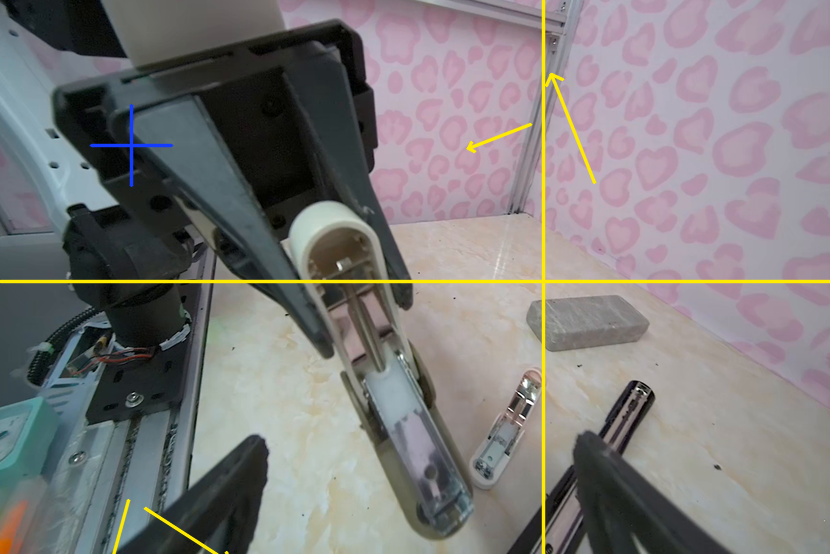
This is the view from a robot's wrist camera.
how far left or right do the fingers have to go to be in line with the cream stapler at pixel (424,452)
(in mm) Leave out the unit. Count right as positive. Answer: 3
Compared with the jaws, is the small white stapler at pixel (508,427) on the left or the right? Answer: right
